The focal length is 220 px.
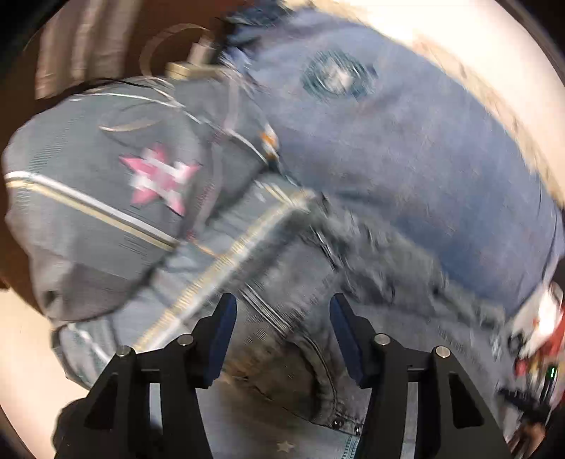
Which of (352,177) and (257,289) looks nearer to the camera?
(257,289)

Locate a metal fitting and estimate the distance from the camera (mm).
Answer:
(190, 66), 338 mm

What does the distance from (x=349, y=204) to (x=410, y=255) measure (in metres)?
0.20

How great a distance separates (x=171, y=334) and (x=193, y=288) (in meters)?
0.06

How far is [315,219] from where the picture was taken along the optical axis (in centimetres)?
38.2

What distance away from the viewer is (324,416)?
16.5cm

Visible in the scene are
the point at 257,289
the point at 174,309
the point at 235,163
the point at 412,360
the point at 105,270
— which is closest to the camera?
the point at 412,360

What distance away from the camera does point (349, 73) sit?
347 mm

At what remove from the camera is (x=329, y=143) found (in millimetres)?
414

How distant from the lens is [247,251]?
0.28 meters

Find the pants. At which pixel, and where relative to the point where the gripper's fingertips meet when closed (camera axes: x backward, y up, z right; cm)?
[388,159], offset (-26.2, 20.9, 22.6)

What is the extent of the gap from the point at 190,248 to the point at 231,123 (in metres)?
0.22

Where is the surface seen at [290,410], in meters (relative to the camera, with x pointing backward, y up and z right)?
(-0.163, -0.162, 0.009)

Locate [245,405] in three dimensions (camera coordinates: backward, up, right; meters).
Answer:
(-0.155, -0.149, -0.033)

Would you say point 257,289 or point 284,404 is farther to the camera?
point 257,289

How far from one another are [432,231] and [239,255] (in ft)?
1.43

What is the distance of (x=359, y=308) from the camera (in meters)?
0.26

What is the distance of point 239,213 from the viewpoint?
13.06 inches

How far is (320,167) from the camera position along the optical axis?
44.3 centimetres
